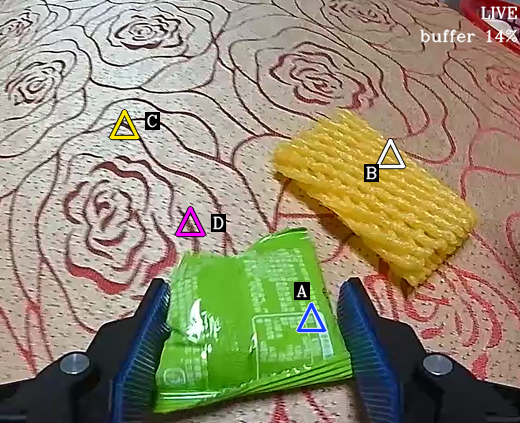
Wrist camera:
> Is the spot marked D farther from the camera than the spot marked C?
no
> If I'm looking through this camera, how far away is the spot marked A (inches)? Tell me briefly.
It's 4.3 inches away.
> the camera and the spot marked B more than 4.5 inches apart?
yes
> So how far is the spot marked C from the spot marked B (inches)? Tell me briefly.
Roughly 5.2 inches.
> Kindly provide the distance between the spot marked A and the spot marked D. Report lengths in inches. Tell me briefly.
Somewhere around 2.5 inches.
